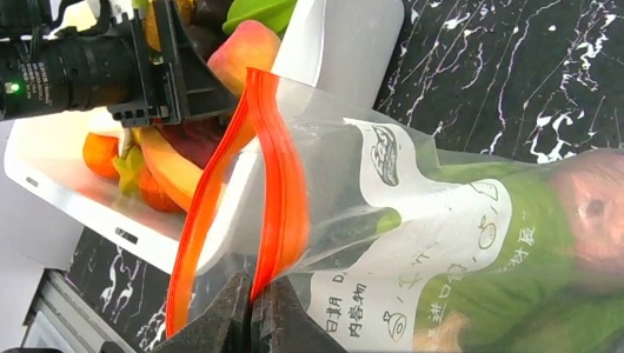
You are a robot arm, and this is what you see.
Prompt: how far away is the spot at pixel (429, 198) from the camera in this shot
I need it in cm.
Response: 17.5 cm from the camera.

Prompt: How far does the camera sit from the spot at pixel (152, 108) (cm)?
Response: Depth: 41.9 cm.

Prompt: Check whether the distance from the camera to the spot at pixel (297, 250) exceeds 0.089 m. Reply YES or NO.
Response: YES.

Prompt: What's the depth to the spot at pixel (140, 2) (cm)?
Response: Approximately 42.7 cm.

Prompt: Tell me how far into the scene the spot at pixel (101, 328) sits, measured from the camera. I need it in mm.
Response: 625 mm.

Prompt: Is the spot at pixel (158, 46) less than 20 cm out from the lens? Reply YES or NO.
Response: NO.

